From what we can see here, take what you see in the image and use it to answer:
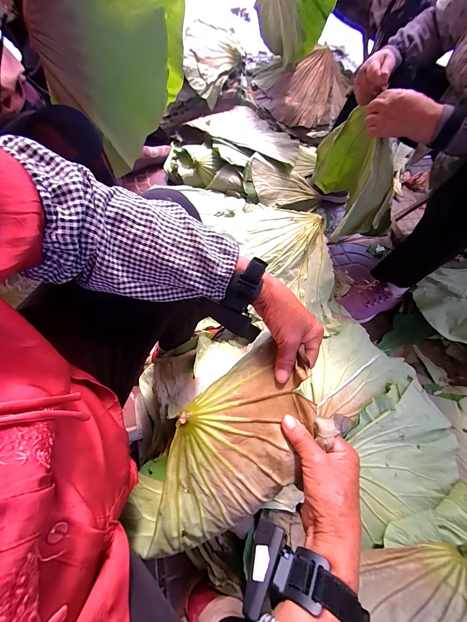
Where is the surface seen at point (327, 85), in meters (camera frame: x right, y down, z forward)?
(0.404, -0.971, 1.055)

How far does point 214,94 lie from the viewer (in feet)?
3.378

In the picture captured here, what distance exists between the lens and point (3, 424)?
0.149m

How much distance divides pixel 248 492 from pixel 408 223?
1.139 metres

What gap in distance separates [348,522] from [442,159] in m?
0.839

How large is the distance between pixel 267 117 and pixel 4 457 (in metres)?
1.392

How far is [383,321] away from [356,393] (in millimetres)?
313

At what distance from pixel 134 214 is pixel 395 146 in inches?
52.49

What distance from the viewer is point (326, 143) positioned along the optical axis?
0.738 m

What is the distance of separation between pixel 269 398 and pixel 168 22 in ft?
2.705

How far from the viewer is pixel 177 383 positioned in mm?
612

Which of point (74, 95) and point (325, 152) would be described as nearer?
point (74, 95)

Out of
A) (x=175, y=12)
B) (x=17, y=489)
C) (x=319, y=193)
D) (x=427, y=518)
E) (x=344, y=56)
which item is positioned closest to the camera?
(x=17, y=489)

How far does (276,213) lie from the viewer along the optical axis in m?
0.749

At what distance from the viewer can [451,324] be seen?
65.5 cm

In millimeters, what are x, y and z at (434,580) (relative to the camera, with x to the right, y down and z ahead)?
(341, 457, 416)

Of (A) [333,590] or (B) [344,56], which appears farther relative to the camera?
(B) [344,56]

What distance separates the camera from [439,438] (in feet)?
1.805

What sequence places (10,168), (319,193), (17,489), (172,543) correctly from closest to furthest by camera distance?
1. (17,489)
2. (10,168)
3. (172,543)
4. (319,193)

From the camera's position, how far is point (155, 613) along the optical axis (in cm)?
24.9

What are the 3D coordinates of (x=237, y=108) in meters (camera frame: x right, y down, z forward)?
(0.018, -0.907, 1.097)

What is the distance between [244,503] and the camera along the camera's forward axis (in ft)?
0.965

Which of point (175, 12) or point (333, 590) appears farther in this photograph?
point (175, 12)
